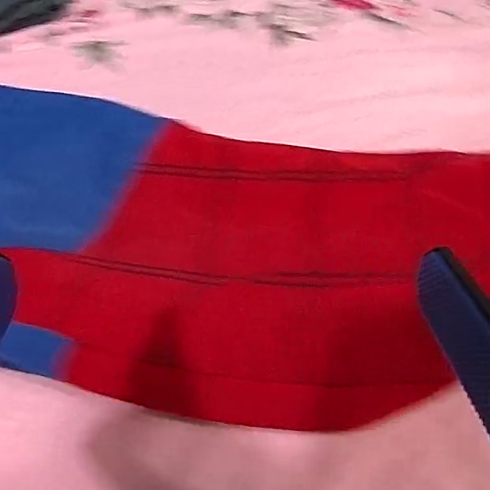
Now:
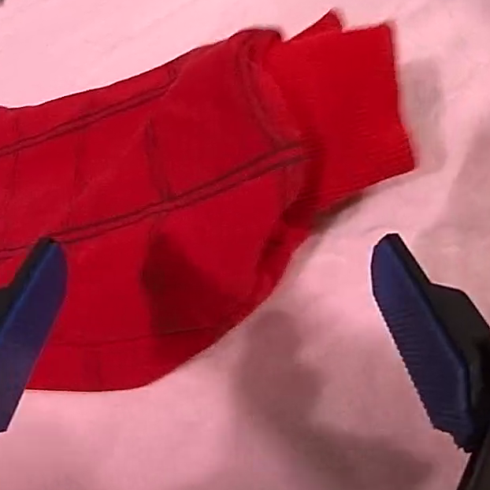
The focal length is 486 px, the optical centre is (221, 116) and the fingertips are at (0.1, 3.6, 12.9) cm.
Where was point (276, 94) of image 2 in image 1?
out of view
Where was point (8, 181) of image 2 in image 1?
[204, 205]
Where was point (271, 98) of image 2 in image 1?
out of view
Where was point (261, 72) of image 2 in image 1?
out of view
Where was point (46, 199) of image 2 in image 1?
[261, 236]
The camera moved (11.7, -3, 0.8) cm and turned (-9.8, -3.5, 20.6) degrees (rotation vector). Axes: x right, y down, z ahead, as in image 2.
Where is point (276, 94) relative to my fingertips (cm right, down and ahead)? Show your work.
In image 1: out of view, so can't triangulate
Depth ≈ 13.9 cm
Right of the camera = (x − centre x) × depth ÷ focal length = (276 − 221) × 13.9 ÷ 486 = 1.6 cm
Down from the camera = (y − centre y) × depth ÷ focal length = (94 − 116) × 13.9 ÷ 486 = -0.6 cm
Offset = (right, down, depth) − fingertips = (1.6, -0.6, 13.9) − (0.1, 3.6, 12.9) = (1.5, -4.2, 1.0) cm
Is that point where the fingertips would close? no
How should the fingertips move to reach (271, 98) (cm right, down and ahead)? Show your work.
In image 1: out of view, so can't triangulate
Depth ≈ 13.9 cm
Right of the camera = (x − centre x) × depth ÷ focal length = (271 − 221) × 13.9 ÷ 486 = 1.4 cm
Down from the camera = (y − centre y) × depth ÷ focal length = (98 − 116) × 13.9 ÷ 486 = -0.5 cm
Offset = (right, down, depth) − fingertips = (1.4, -0.5, 13.9) − (0.1, 3.6, 12.9) = (1.3, -4.1, 1.0) cm
Is that point where the fingertips would close? no
